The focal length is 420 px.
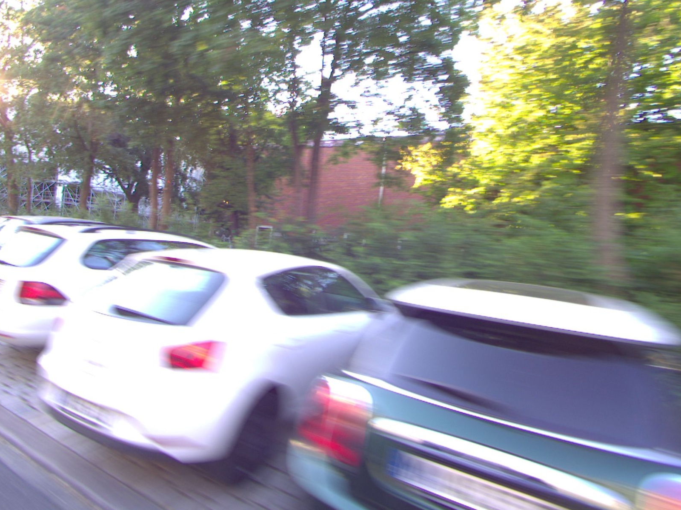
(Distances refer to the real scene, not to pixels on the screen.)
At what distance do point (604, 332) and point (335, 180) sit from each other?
2699 cm

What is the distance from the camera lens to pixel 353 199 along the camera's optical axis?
27.3 m

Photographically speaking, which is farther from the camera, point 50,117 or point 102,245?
point 50,117

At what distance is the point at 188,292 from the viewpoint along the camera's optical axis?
8.86 ft

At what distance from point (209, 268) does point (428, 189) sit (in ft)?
64.2

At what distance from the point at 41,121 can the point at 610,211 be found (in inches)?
609

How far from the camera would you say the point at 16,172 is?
16.0 metres

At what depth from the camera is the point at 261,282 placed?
9.41 feet

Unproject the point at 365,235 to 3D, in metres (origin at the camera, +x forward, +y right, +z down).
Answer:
(8.16, 0.47, -0.36)

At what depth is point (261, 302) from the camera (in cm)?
279

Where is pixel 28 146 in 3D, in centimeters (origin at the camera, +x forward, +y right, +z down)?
(1666, -1271, -426)

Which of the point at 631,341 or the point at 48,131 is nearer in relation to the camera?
the point at 631,341

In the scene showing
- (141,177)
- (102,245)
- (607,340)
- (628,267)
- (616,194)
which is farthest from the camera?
(141,177)

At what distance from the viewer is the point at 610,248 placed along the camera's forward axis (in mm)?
5073

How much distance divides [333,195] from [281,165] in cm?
1712

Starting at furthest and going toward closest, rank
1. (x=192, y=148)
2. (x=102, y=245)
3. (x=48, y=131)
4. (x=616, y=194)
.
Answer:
1. (x=48, y=131)
2. (x=192, y=148)
3. (x=616, y=194)
4. (x=102, y=245)

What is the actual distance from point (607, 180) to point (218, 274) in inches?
180

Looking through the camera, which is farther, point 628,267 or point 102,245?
point 628,267

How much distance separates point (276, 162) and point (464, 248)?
5483 millimetres

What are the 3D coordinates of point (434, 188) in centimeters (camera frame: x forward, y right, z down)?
(2072, 452, -310)

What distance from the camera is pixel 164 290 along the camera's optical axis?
8.67 feet

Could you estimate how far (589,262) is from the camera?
5.01 metres

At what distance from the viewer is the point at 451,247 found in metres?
5.96
